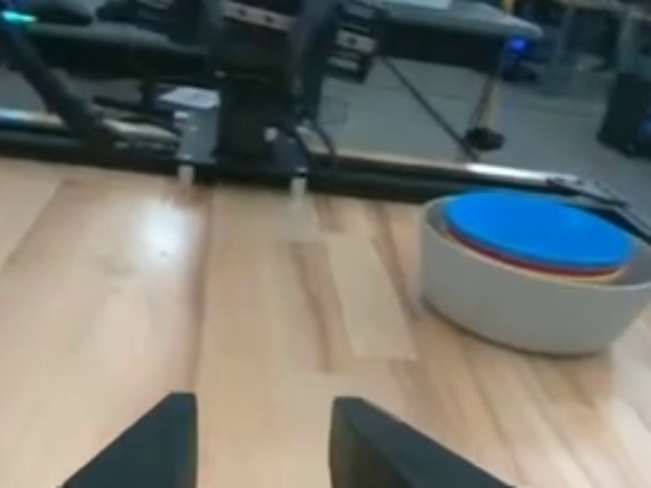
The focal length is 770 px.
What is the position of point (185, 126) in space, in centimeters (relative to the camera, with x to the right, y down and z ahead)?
(-15.4, -12.7, 82.6)

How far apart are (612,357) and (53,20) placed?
2.923 ft

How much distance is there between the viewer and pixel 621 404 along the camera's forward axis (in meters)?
0.477

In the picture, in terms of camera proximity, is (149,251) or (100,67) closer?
(149,251)

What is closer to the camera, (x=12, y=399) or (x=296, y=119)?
(x=12, y=399)

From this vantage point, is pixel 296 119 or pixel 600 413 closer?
pixel 600 413

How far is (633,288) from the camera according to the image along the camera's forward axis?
1.612 feet

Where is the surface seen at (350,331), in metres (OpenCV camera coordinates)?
(0.014, 0.057, 0.502)

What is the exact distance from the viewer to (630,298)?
19.49 inches

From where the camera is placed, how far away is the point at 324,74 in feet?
1.838

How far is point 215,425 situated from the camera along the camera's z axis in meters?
0.379

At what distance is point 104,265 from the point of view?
0.528 m

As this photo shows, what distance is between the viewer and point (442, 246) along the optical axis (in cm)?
52.3

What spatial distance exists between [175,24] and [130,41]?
57.6 centimetres

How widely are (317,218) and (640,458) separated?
34.1 centimetres

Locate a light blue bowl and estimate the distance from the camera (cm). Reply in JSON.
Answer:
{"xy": [531, 229], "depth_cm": 53.2}

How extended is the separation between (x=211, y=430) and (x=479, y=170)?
0.537 metres

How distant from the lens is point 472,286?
508 mm
